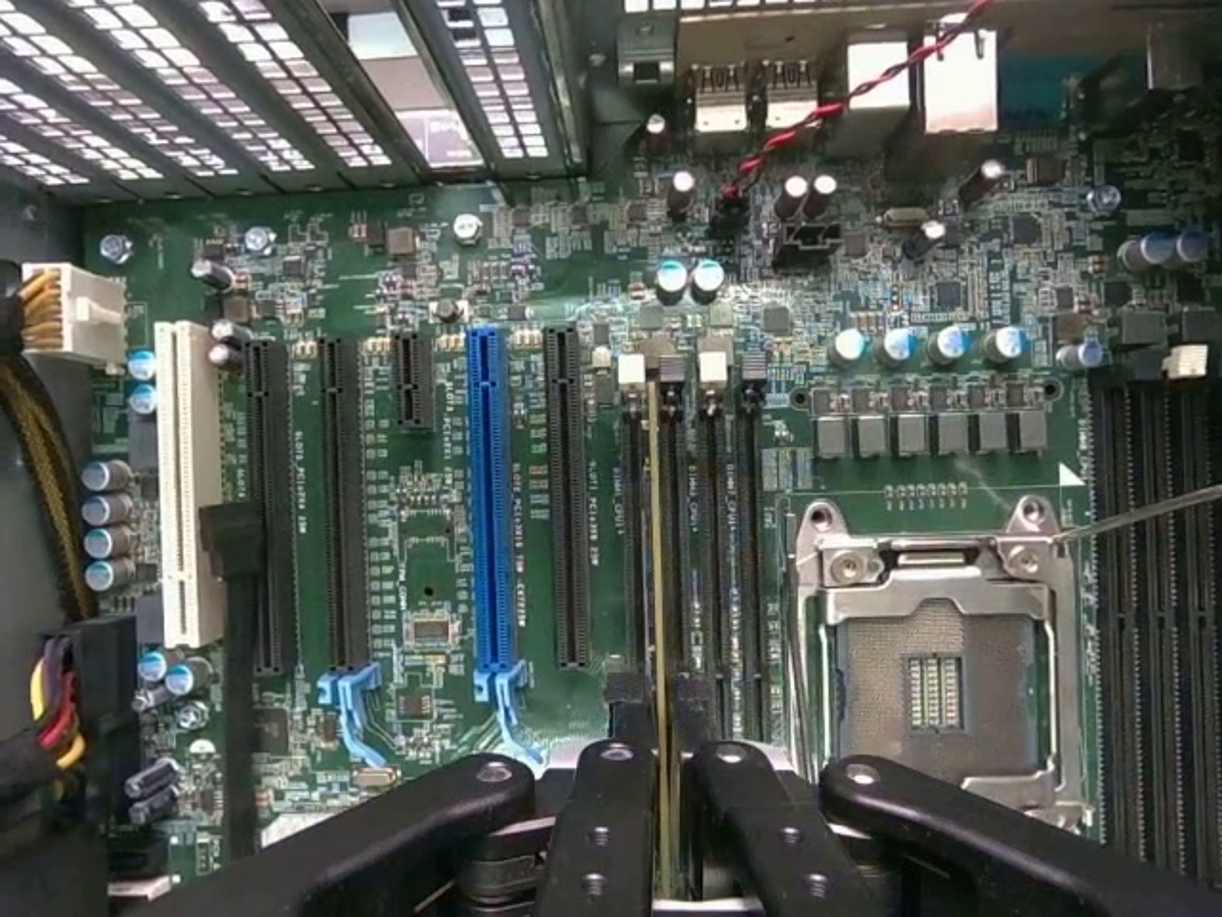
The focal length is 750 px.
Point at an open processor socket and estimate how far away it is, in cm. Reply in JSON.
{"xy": [936, 660], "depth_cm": 19.9}
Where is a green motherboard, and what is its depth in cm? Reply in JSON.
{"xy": [440, 247], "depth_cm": 20.8}
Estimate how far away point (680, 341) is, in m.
0.204
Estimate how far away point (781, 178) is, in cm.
20.3
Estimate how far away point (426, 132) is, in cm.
18.3
